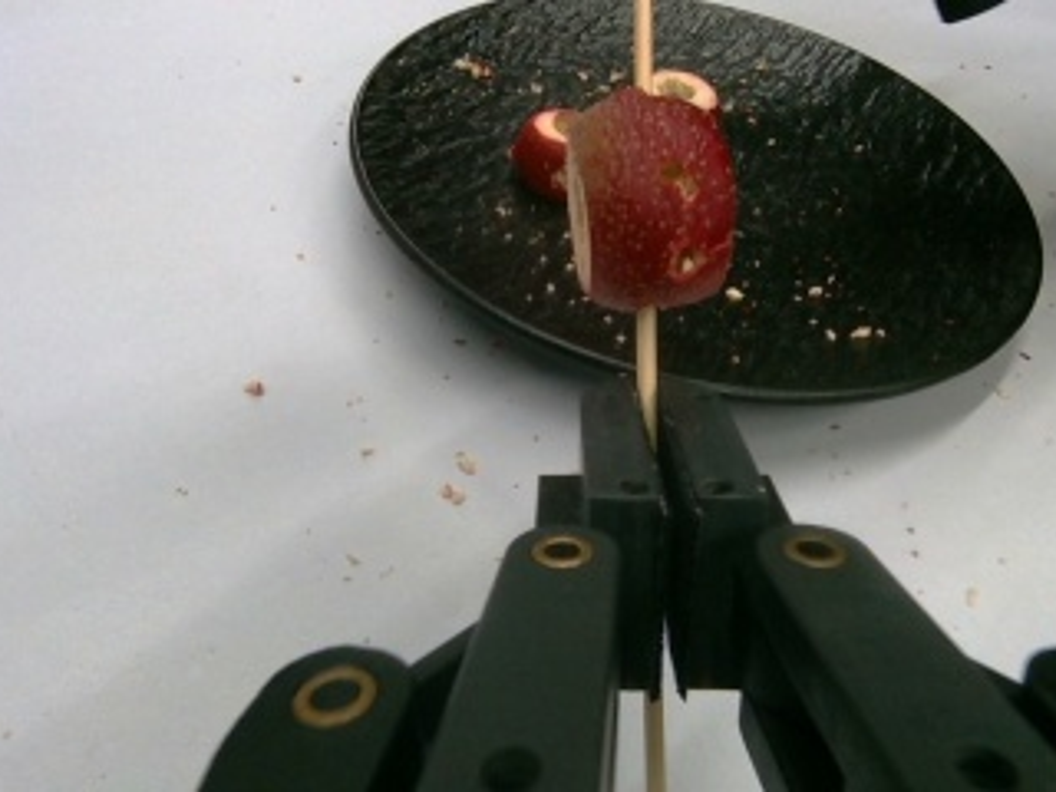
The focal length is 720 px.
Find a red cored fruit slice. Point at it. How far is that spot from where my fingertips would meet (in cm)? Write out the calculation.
Where the fingertips would meet: pixel (636, 437), depth: about 11.2 cm
Red cored fruit slice: pixel (651, 179), depth: about 8.4 cm
Forward = object depth - fingertip depth = 8.4 - 11.2 = -2.8 cm
Right of the fingertips: about -0.1 cm
Down from the fingertips: about -3.2 cm
Total distance = sqrt(forward^2 + right^2 + down^2) = sqrt((-2.8)^2 + (-0.1)^2 + (-3.2)^2) = 4.3 cm
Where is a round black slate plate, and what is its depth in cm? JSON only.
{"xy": [882, 278], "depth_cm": 20.4}
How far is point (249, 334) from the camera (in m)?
0.18
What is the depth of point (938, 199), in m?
0.23
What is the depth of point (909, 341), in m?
0.18
